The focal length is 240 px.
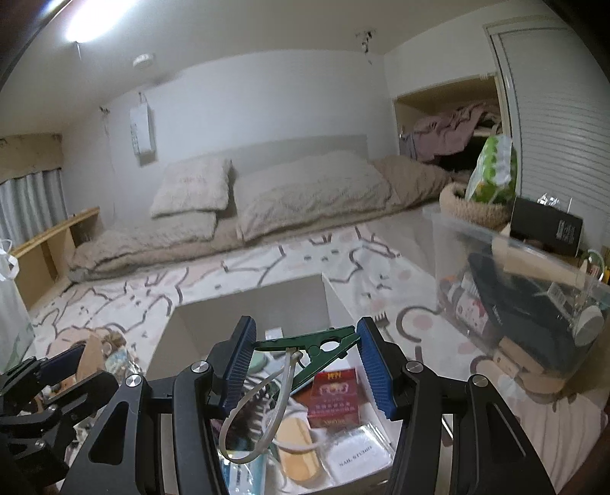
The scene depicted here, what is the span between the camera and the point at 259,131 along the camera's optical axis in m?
1.104

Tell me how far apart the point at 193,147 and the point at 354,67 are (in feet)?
3.468

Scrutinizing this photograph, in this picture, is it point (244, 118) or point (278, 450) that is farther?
point (244, 118)

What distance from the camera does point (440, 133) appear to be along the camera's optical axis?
0.903 metres

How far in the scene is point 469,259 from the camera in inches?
11.75

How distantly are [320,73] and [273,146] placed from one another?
0.534 m

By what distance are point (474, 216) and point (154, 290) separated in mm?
810

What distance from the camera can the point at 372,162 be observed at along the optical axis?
120.6 cm

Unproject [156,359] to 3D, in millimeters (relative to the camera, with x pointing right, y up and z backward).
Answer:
(-193, -126, -238)

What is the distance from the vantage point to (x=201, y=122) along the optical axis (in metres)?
1.003

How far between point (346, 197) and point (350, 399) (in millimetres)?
811

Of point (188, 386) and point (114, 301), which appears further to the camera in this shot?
point (114, 301)

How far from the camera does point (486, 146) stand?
0.244m

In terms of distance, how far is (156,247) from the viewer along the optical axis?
0.807 m

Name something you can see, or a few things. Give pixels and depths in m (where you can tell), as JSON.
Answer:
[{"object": "white bag", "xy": [8, 297]}, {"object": "red packet", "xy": [336, 396], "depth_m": 0.233}, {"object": "woven basket", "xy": [473, 208], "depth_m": 0.262}, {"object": "green clothes peg", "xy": [309, 345], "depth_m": 0.110}, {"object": "clear plastic bin", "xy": [515, 297]}]

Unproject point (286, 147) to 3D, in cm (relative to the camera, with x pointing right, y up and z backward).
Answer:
(-11.2, 62.3, -117.4)

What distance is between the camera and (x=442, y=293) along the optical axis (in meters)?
0.399

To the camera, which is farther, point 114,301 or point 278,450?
point 114,301
